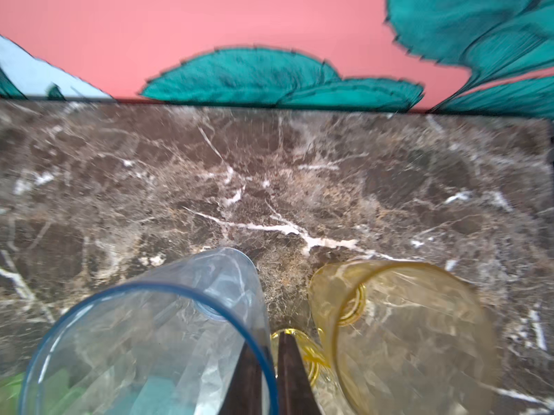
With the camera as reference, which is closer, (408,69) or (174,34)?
(174,34)

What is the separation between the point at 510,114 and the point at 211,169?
376 millimetres

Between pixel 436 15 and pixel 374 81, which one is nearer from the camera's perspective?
pixel 436 15

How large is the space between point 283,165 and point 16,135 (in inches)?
12.32

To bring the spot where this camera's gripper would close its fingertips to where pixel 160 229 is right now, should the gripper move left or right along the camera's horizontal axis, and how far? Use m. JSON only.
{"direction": "left", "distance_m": 0.125}

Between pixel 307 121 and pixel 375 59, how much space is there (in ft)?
0.277

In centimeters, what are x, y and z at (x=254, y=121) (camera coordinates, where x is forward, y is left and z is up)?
(27.7, 2.7, 9.4)

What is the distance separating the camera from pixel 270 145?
0.274m

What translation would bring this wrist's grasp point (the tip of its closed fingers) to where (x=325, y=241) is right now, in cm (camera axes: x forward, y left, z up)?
(17.0, -5.9, 1.7)

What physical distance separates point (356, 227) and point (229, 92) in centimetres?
20.9

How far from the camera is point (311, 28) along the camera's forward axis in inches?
7.97

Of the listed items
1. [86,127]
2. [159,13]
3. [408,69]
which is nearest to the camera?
[159,13]

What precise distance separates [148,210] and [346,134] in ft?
0.798

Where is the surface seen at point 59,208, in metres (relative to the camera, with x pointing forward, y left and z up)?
(0.252, 0.246, -0.001)

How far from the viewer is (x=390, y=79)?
258 millimetres

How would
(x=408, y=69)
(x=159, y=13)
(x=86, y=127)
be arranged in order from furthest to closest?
(x=86, y=127), (x=408, y=69), (x=159, y=13)

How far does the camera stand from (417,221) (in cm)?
27.1

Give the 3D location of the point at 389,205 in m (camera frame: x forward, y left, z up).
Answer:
(0.272, -0.127, 0.002)

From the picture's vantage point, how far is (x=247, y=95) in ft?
0.923

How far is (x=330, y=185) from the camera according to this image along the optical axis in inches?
10.69

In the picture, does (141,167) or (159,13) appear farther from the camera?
(141,167)

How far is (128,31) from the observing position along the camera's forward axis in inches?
8.02

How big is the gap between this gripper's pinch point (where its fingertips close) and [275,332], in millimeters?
171

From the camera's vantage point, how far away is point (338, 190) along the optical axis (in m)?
0.271

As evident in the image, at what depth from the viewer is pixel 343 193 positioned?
27.1cm

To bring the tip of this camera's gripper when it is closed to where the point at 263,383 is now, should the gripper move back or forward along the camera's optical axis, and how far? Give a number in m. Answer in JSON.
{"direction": "back", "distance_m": 0.019}

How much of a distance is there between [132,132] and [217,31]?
0.483 ft
